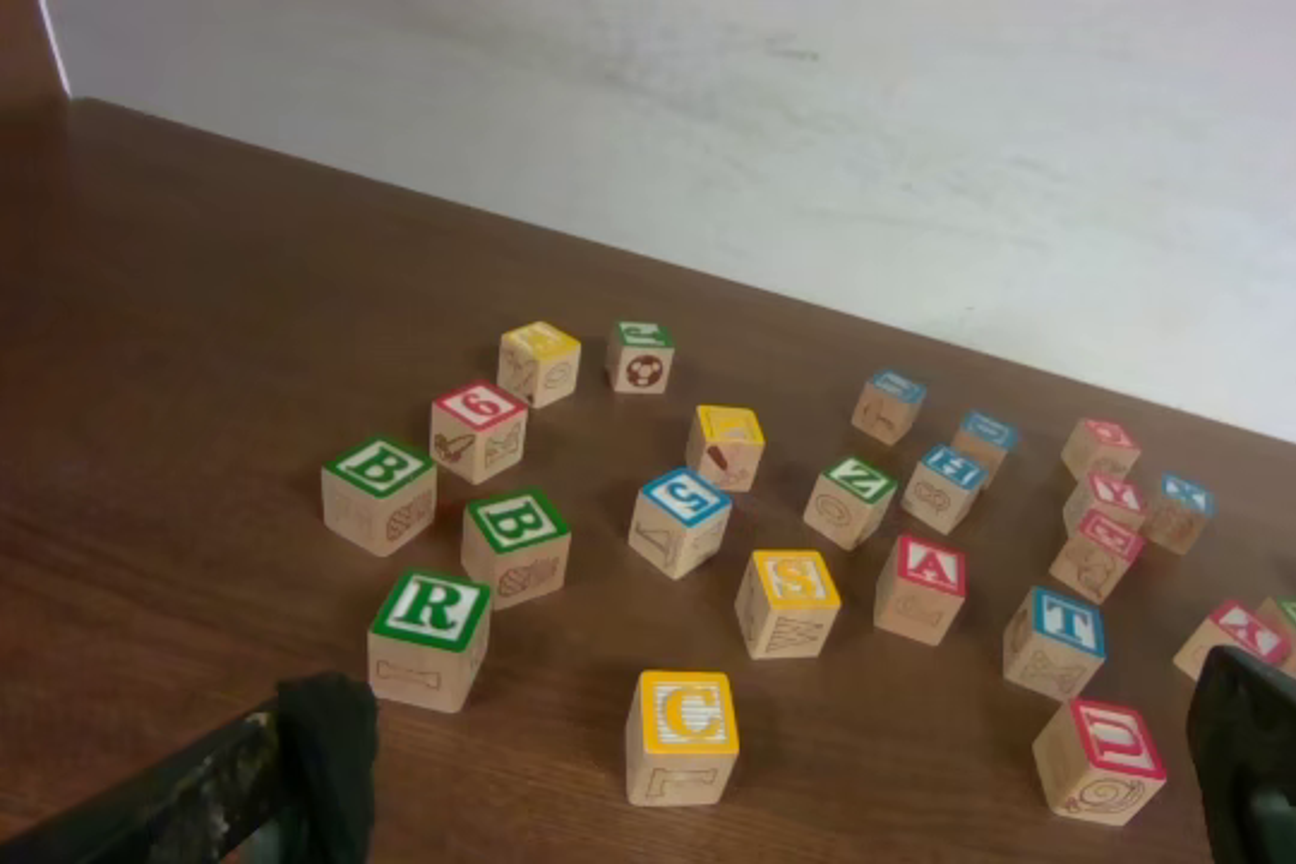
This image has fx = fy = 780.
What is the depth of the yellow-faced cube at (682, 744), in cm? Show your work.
Physical size ≈ 4.1 cm
Endpoints: (682, 673), (682, 805)
Size in the image = 805 - 673 = 132 px
Depth = focal length · physical size / size in the image = 780 · 4.1 / 132 = 24.2 cm
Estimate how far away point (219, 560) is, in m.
0.28
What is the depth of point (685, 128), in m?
0.55
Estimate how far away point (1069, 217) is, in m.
0.56
